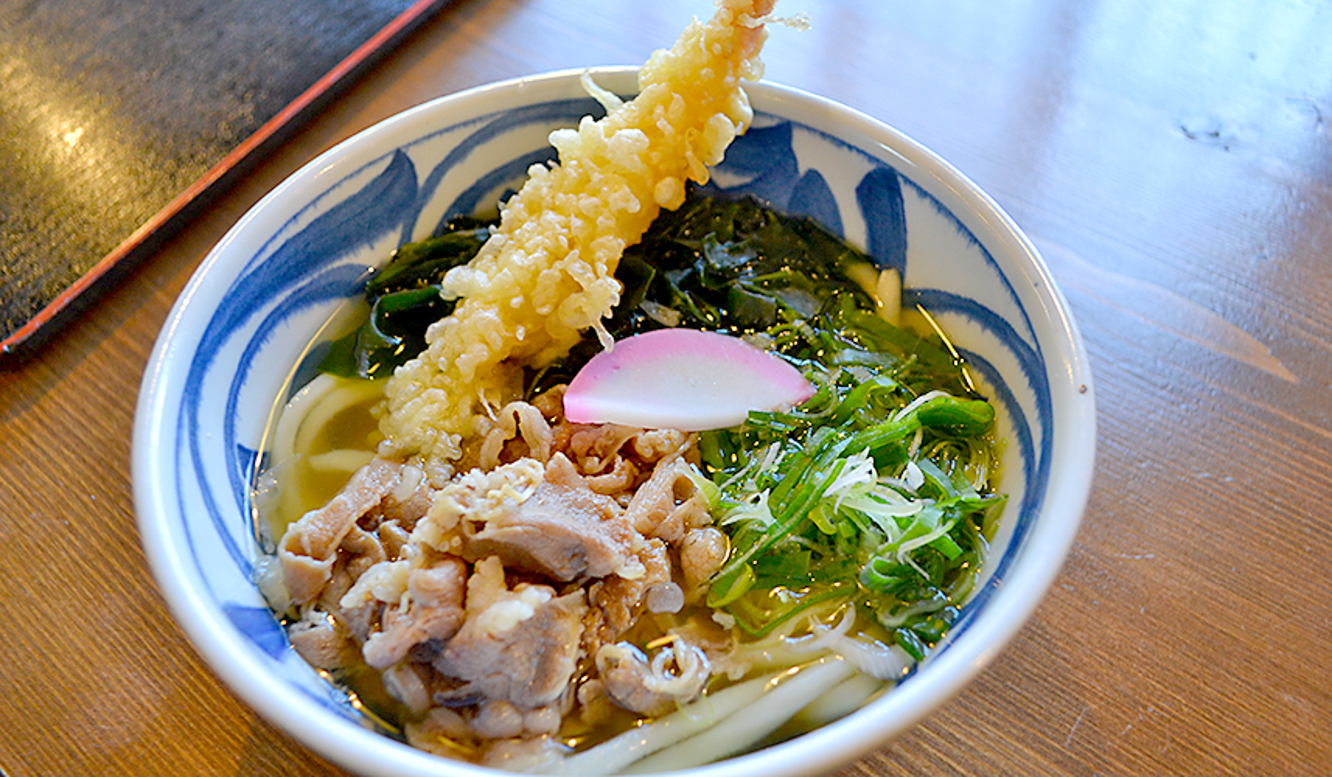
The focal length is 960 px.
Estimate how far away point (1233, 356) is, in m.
0.282
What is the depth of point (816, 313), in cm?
26.9
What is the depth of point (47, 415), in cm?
26.4
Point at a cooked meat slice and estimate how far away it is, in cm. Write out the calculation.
Position in the image: (555, 530)
Opposite edges: (463, 530), (633, 530)
Apparent size = 633 − 463 = 170 px
Physical size ≈ 3.6 cm
Depth = focal length × physical size ÷ apparent size = 960 × 3.6 ÷ 170 = 20.3 cm
